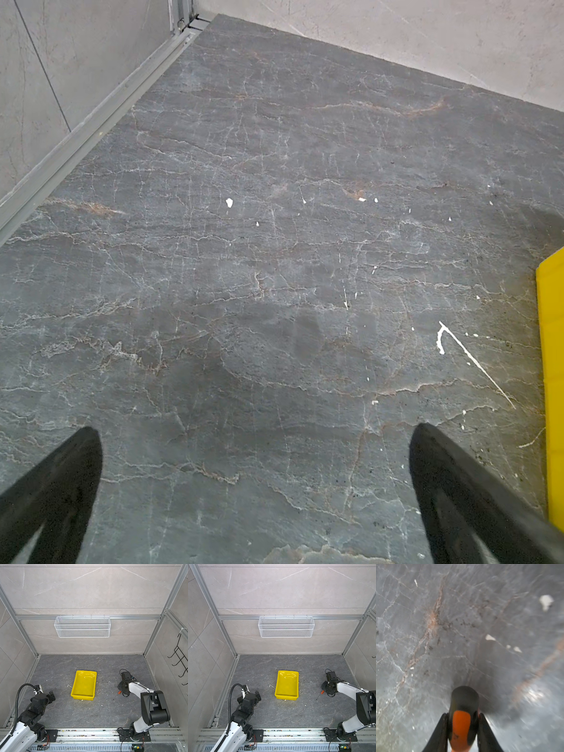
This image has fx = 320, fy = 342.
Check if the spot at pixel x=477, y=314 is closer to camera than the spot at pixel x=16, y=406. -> no
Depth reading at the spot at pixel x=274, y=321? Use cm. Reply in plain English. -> I'd say 23.6cm.
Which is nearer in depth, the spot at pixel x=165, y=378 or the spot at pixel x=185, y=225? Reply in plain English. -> The spot at pixel x=165, y=378, I think.
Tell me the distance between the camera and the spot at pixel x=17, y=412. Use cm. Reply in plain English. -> Around 18.0cm.
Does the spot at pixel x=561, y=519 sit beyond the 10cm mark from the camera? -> yes
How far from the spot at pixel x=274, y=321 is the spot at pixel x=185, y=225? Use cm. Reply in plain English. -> About 11.0cm.
